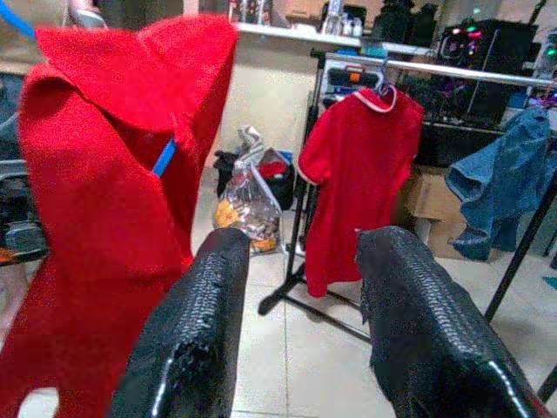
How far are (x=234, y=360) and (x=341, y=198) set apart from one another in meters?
1.033

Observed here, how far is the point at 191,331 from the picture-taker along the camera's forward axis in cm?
5.9

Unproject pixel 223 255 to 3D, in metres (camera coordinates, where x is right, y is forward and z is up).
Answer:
(-0.013, 0.079, -0.011)

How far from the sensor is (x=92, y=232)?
226 millimetres

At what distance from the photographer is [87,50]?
26.2cm

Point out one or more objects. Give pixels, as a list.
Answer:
- red shirt (358,184)

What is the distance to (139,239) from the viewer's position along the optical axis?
0.244 m

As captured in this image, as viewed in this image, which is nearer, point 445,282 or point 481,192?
point 445,282

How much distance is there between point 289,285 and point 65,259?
1198 mm

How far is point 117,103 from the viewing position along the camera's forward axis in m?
0.266

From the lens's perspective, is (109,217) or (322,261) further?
(322,261)

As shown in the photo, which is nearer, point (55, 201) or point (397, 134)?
point (55, 201)

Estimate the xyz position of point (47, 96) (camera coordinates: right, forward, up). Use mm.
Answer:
(-157, 237, 74)

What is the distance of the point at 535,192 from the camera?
85.5cm

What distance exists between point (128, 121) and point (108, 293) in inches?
5.03

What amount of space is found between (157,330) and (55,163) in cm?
20.7

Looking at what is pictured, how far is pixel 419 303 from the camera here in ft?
0.219

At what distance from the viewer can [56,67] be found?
0.810 ft
